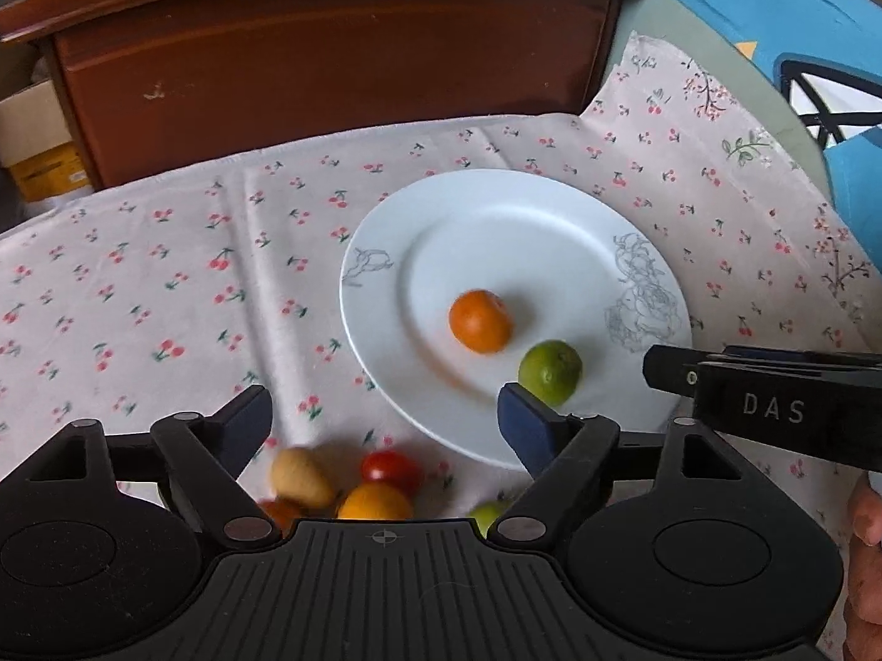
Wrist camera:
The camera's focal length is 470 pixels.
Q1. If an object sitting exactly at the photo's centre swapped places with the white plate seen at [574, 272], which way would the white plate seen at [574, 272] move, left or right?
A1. left

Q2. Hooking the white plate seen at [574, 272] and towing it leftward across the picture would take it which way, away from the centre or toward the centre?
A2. toward the centre

